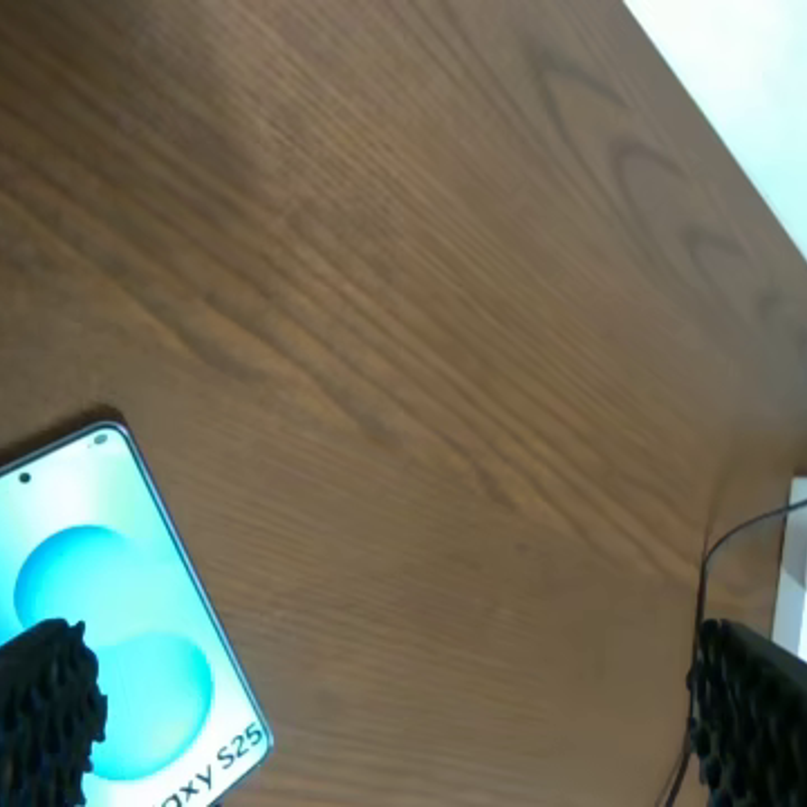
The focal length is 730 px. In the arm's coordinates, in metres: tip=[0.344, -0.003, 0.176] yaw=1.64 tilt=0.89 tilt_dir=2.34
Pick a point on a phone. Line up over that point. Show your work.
Phone: at (54, 586)
Going straight down, the gripper lands at: (9, 539)
Offset right in the image ≈ 0.013 m
Offset up in the image ≈ -0.016 m
Image right, in the arm's axes = (cos(yaw), sin(yaw)) = (cos(1.64), sin(1.64)) = (-0.069, 0.998)
Image up, in the arm's axes = (-sin(yaw), cos(yaw)) = (-0.998, -0.069)
Move = offset right × image right + offset up × image up = 0.013 × (-0.069, 0.998) + (-0.016) × (-0.998, -0.069) = (0.015, 0.014) m
Goal = tip + move = (0.344, -0.003) + (0.015, 0.014) = (0.359, 0.011) m
Distance to move = √(0.015² + 0.014²) = 0.021 m
Lined up already (within 0.02 m)? 0.021 ≥ 0.02, so no
